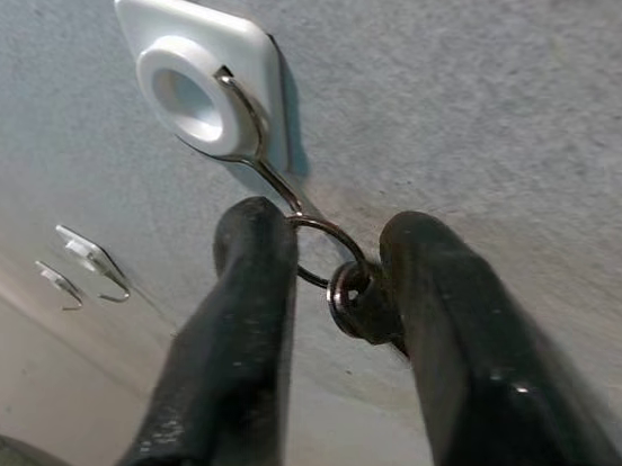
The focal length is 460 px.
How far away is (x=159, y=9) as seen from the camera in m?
0.11

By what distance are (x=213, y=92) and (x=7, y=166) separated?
280 millimetres

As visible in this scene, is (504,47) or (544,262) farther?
(544,262)

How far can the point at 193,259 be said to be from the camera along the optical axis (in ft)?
0.84

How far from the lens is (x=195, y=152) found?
164 millimetres

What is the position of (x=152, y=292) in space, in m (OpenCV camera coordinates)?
(-0.126, 0.047, 0.369)

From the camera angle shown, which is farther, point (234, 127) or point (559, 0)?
point (234, 127)

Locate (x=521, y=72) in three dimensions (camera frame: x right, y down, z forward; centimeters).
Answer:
(3.7, -2.9, 8.0)

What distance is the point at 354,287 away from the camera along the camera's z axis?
138 millimetres

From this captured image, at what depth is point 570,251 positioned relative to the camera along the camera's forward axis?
0.11 meters

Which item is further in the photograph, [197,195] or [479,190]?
[197,195]

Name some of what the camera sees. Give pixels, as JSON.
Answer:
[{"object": "wire hook", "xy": [257, 158]}, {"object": "key ring", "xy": [331, 248]}]

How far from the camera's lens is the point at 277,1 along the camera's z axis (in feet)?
0.31

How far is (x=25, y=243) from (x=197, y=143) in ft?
1.59

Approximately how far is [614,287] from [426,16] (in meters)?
0.08

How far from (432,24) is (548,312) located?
8.9 centimetres

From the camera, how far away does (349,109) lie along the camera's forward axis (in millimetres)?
108

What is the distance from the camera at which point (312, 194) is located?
0.465 ft
